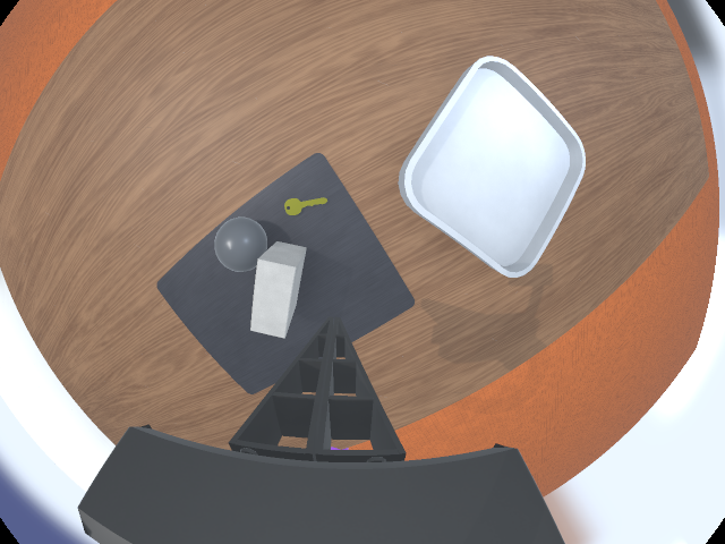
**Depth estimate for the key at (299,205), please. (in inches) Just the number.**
11.0

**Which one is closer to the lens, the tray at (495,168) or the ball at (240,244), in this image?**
ball

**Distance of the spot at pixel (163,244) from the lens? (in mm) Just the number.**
281

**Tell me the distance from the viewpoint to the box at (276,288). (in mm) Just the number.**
228

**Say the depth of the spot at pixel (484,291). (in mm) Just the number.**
335

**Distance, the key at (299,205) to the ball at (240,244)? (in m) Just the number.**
0.078

